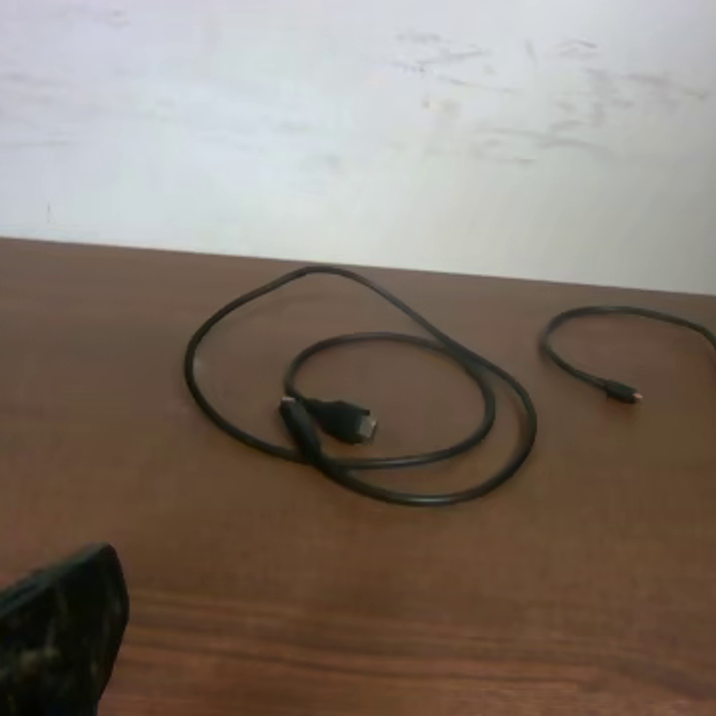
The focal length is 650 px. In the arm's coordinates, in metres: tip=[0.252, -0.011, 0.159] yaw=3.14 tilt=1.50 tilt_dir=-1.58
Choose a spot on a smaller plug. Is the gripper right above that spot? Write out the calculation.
Smaller plug: pixel (345, 420)
Spot straight below the gripper: below the picture
Error right in the picture ~ -0.050 m
Error up in the picture ~ 0.257 m
Picture right, in the arm's axes = (cos(yaw), sin(yaw)) = (cos(3.14), sin(3.14)) = (-1.000, 0.002)
Picture up, in the arm's axes = (-sin(yaw), cos(yaw)) = (-0.002, -1.000)
Move = error right * picture right + error up * picture up = -0.050 * (-1.000, 0.002) + 0.257 * (-0.002, -1.000) = (0.049, -0.257) m
Goal = tip + move = (0.252, -0.011) + (0.049, -0.257) = (0.301, -0.268) m
Distance to move = sqrt(0.049**2 + (-0.257)**2) = 0.262 m
Lined up (within 0.02 m)? 0.262 >= 0.02, so no
